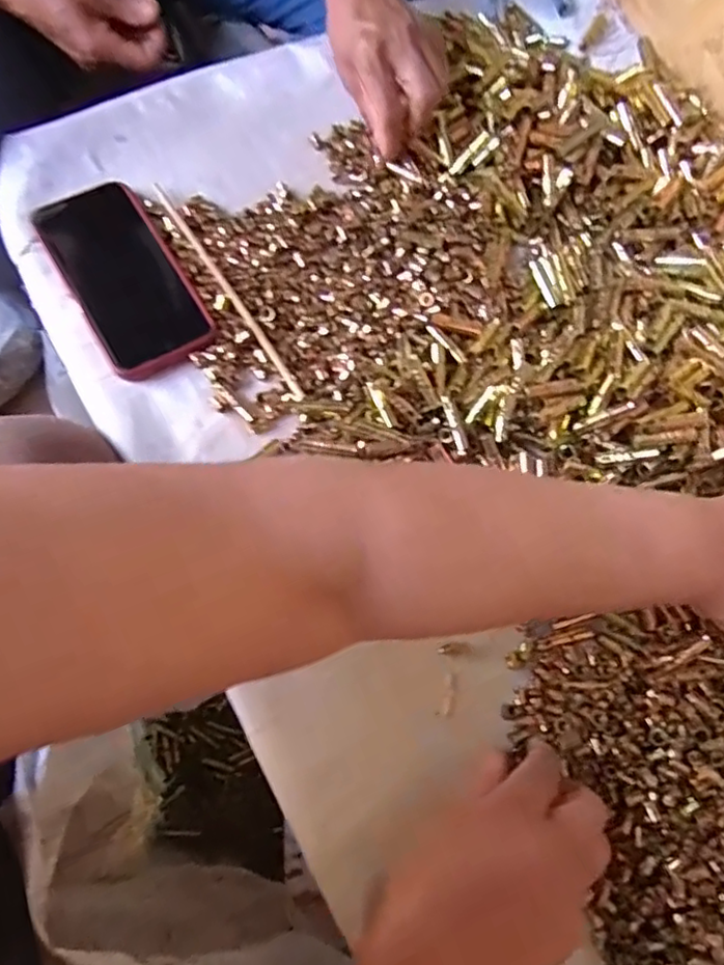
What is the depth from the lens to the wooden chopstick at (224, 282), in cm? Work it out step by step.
Edge pixels: (153, 185), (302, 399)
Real span across the line of sight ≈ 19.4 cm
Apparent span = √((302 - 153)² + (399 - 185)²) = 261 px
Focal length ≈ 650 px
Distance = focal length × real span / apparent span = 650 × 19.4 / 261 = 48.3 cm
